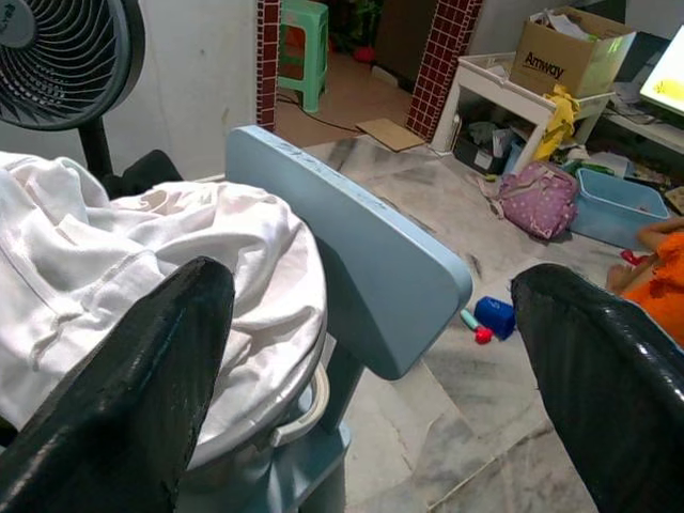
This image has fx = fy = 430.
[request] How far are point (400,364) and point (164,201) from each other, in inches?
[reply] 12.3 in
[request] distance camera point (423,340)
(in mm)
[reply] 461 mm
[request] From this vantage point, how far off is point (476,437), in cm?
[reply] 101.9 cm
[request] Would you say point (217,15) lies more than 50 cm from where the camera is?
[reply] Yes
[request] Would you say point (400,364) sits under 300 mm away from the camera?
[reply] No
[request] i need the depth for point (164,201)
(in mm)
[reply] 441 mm
